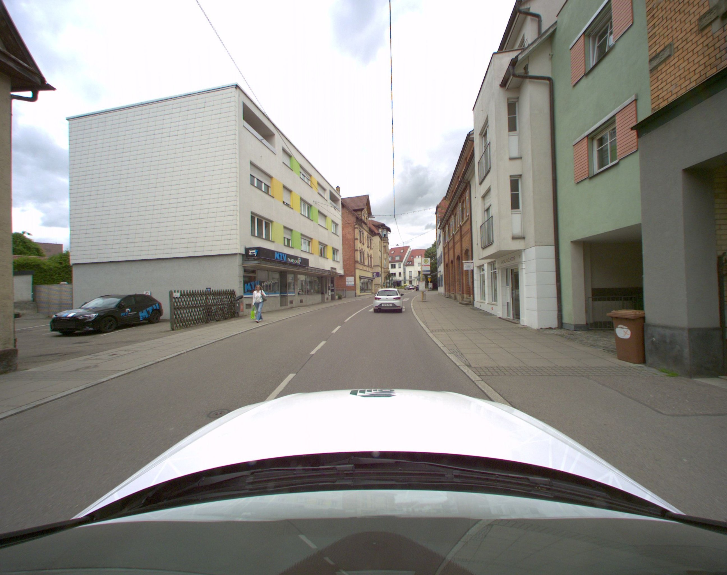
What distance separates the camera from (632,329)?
4859 millimetres

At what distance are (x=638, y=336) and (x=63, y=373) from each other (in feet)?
35.2

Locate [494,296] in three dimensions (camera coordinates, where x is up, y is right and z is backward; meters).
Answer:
(-0.50, 6.36, -13.70)

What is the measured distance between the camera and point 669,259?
172 inches

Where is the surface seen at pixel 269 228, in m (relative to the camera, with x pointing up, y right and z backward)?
(3.88, -6.77, -18.52)

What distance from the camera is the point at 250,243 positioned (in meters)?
15.9

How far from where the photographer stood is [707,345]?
4181mm

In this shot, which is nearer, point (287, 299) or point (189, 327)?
point (189, 327)

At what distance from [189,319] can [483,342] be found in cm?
1134

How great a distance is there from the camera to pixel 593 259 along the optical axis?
8.67 m

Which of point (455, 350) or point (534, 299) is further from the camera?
point (534, 299)

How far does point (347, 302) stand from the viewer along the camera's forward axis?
26.9 metres

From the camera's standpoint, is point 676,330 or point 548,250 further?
point 548,250

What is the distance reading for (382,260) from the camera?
59.9 m

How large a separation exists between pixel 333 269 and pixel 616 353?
23287 mm

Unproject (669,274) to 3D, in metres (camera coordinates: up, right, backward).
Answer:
(0.18, 4.83, -4.37)

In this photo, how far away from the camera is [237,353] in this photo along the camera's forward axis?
22.0ft

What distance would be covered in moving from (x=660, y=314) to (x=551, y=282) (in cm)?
430

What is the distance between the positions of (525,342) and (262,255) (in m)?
13.5

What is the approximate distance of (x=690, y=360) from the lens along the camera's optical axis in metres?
4.13

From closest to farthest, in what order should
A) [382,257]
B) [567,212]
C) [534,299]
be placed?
[567,212] < [534,299] < [382,257]

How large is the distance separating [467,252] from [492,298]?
6.52 m

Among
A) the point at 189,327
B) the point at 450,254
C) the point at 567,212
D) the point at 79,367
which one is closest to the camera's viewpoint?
the point at 79,367
